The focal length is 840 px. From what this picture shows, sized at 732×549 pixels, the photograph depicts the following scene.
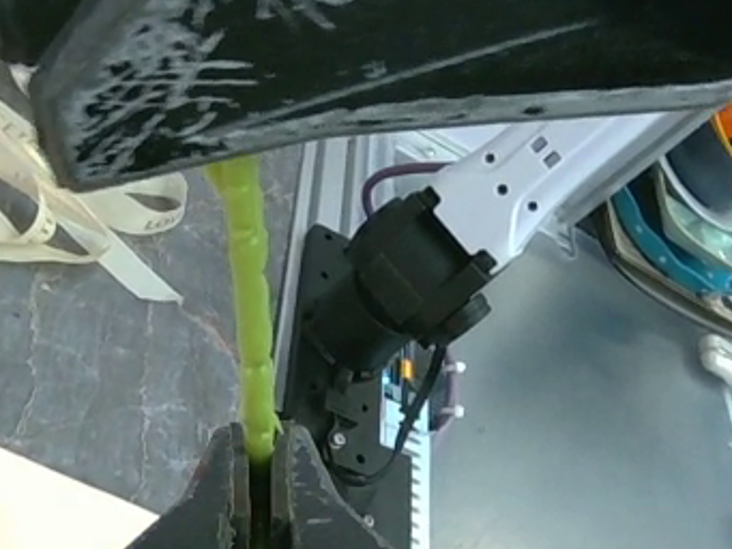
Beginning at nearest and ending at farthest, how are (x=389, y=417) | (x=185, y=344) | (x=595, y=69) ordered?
(x=595, y=69) < (x=185, y=344) < (x=389, y=417)

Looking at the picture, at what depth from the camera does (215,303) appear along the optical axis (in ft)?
1.819

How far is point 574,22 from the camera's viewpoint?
0.320ft

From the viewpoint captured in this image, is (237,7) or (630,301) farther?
(630,301)

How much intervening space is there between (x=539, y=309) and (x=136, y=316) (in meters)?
0.399

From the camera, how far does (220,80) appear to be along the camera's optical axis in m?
0.084

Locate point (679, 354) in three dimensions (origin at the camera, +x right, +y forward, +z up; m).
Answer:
(0.313, 0.878, -0.082)

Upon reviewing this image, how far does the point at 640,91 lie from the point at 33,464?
15.22 inches

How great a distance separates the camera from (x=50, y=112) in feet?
0.253

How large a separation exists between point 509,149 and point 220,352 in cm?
21.7

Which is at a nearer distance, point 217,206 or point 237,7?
point 237,7

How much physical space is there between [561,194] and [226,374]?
22.7cm

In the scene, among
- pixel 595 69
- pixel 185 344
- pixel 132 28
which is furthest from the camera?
pixel 185 344

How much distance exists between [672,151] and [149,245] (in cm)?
55.7

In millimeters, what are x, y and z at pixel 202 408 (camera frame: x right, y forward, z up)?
(-99, 499, -81)

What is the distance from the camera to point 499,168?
0.460m

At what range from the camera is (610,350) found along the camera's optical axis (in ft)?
2.653

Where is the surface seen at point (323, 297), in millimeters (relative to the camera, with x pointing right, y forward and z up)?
(-30, 573, -16)

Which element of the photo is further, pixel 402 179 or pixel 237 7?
pixel 402 179

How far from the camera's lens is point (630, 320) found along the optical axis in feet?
2.820

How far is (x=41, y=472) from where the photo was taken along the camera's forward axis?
409 millimetres

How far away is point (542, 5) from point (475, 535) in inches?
20.58

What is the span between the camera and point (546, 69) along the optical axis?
0.097 meters
